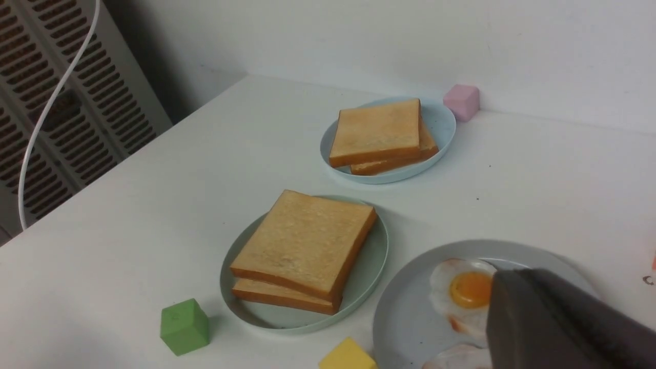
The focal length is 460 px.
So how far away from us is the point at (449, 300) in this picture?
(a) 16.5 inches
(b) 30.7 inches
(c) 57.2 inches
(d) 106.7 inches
(a) 16.5 inches
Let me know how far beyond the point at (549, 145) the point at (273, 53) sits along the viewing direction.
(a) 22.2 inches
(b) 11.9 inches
(b) 11.9 inches
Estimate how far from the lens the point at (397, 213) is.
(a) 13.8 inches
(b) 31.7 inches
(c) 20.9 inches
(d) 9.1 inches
(c) 20.9 inches
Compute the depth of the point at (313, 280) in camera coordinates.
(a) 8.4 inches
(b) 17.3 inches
(b) 17.3 inches
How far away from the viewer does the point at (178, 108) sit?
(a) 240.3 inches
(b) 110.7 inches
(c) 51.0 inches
(c) 51.0 inches
